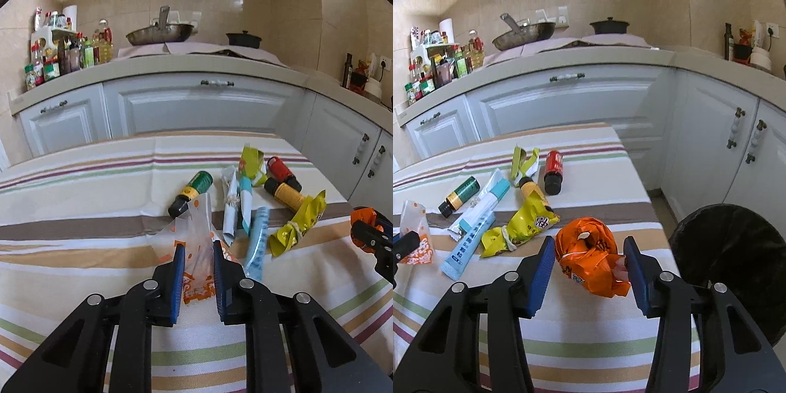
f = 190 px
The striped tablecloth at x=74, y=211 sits 196 millimeters from the camera.
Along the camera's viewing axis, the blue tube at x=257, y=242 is 161 millimeters out.
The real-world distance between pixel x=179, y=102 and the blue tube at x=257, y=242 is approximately 577 millimeters.
